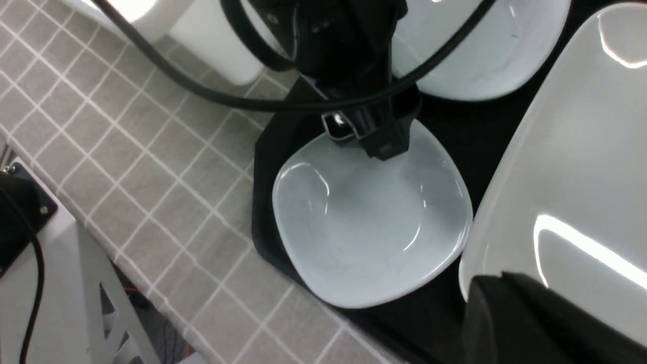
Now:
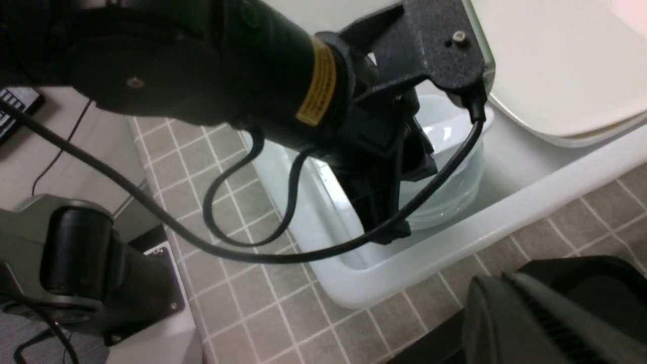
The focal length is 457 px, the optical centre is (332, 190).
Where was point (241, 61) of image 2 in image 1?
moved
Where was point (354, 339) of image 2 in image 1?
[233, 143]
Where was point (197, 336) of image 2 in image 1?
[79, 223]
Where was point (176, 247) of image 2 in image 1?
[26, 155]
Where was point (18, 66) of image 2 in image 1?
moved
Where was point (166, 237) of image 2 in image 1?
[16, 154]
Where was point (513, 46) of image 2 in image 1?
out of view
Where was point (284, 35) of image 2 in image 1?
moved
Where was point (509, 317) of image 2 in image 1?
on the gripper
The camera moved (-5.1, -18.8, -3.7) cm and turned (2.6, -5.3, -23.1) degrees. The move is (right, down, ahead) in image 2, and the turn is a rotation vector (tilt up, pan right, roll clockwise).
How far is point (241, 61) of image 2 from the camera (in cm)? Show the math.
Same point in image 1: it moved, so can't triangulate
Depth by eye ≈ 20.5 cm
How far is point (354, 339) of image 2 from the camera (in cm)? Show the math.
Same point in image 1: (233, 143)
Lens distortion: small
Without the rotation = (233, 143) rotated by (-2.6, 5.3, 23.1) degrees = (297, 138)
Parallax in y = 138 − 339 = -201 px
Pixels from centre = 138 − 190 = -52 px
Depth = (focal length × move down − pixels from centre × move ahead) / parallax = (457 × (-18.8) − (-52) × (-3.7)) / (-201) = (-8591.6 − 192.4) / (-201) = -8784 / (-201) = 43.7 cm
